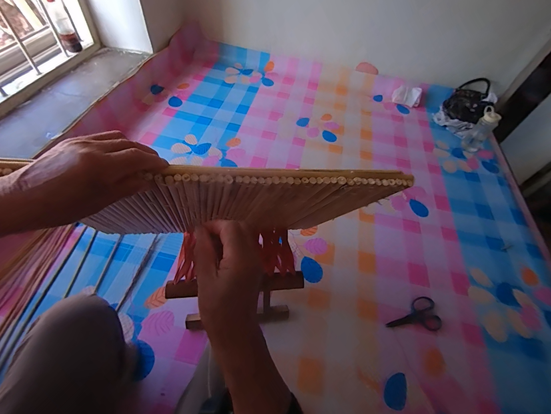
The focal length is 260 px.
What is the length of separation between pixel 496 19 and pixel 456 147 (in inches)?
23.38

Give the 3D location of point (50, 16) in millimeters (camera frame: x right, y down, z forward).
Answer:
(-902, -762, 1043)

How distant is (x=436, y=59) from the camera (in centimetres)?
137.7

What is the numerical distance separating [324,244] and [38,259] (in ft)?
2.876

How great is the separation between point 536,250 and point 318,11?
146.7cm

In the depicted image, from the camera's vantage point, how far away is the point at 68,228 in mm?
835

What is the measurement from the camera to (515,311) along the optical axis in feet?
2.600

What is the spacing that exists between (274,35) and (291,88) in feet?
1.088

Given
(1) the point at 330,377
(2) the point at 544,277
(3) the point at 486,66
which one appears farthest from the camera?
(3) the point at 486,66

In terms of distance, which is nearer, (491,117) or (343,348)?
(343,348)

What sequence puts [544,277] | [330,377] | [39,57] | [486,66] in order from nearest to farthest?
1. [330,377]
2. [544,277]
3. [39,57]
4. [486,66]

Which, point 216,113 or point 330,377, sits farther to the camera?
point 216,113

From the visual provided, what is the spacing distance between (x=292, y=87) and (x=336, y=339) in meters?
1.268

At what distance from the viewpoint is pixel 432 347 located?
729 mm

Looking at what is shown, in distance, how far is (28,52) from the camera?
1046 mm

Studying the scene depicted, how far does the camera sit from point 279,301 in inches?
29.85

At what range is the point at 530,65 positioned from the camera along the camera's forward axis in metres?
1.216

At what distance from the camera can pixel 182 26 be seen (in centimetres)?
136.1

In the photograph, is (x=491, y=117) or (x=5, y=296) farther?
(x=491, y=117)

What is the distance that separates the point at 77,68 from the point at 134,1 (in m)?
0.381

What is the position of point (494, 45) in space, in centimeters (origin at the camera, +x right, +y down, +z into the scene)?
(104.5, -77.0, 124.5)

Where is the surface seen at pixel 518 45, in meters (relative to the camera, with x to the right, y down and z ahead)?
(1.123, -0.748, 1.202)

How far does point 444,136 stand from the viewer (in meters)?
1.270
